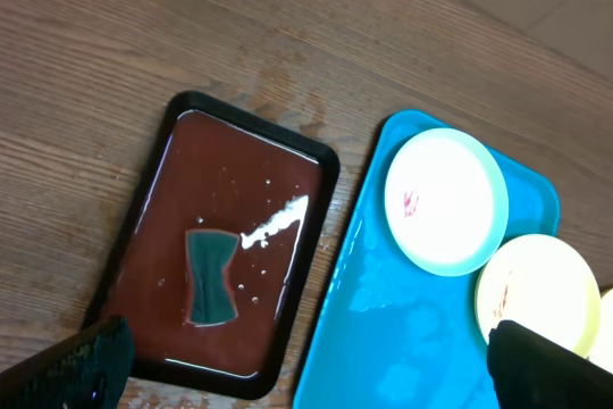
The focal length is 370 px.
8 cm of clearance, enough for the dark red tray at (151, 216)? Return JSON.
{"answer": false}
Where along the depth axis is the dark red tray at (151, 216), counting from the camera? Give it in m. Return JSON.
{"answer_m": 0.371}
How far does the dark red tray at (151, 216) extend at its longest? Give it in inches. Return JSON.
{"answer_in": 11.2}
